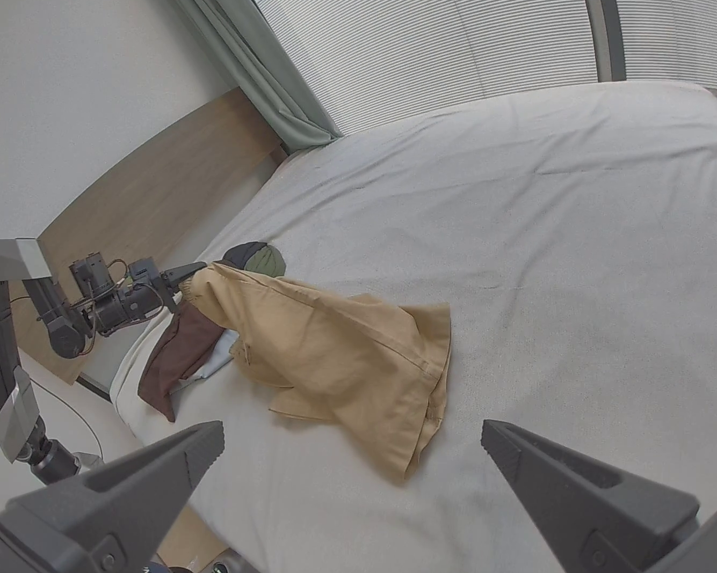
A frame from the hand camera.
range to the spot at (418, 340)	32.2 cm
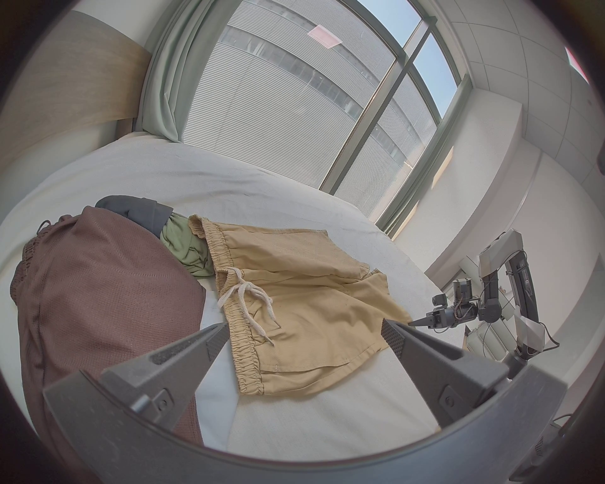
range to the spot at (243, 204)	50.4 cm
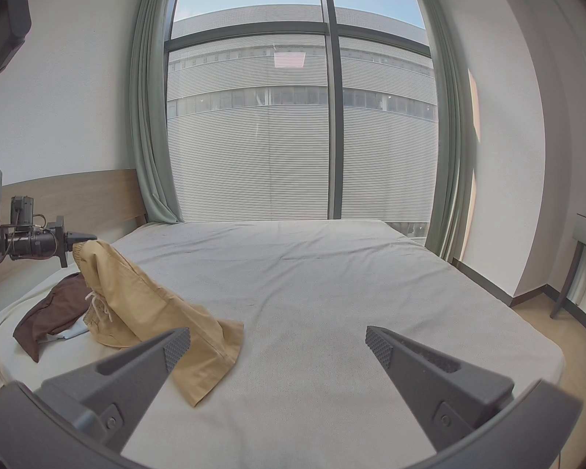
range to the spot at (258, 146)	141.6 cm
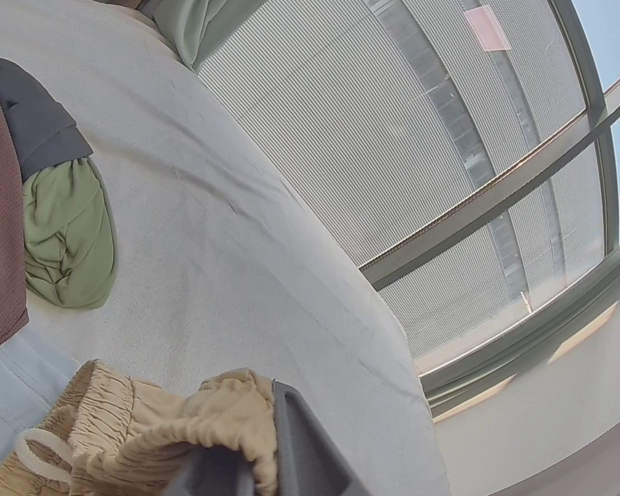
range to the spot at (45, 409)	12.6 cm
